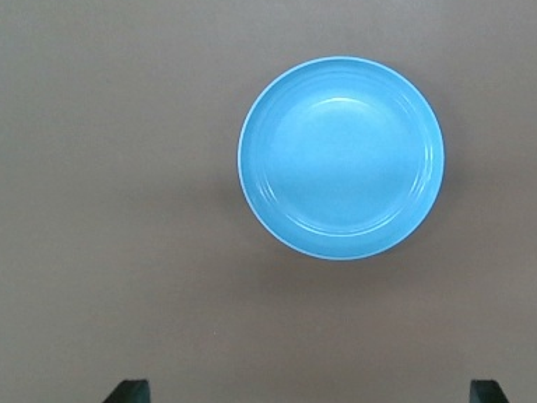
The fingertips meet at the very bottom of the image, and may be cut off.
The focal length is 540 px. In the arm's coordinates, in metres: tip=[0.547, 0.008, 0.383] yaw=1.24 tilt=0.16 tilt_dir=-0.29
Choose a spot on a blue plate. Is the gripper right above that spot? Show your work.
Blue plate: pixel (339, 142)
Spot straight below the gripper: (331, 156)
Gap right in the picture ≈ 0.008 m
Gap up in the picture ≈ 0.013 m
Picture right, in the arm's axes = (cos(yaw), sin(yaw)) = (cos(1.24), sin(1.24)) = (0.325, 0.946)
Picture up, in the arm's axes = (-sin(yaw), cos(yaw)) = (-0.946, 0.325)
Move = gap right · picture right + gap up · picture up = 0.008 · (0.325, 0.946) + 0.013 · (-0.946, 0.325) = (-0.010, 0.012) m
Goal = tip + move = (0.547, 0.008) + (-0.010, 0.012) = (0.537, 0.020) m
Distance to move = √((-0.010)² + 0.012²) = 0.016 m
Lined up (within 0.02 m)? 0.016 < 0.02, so yes
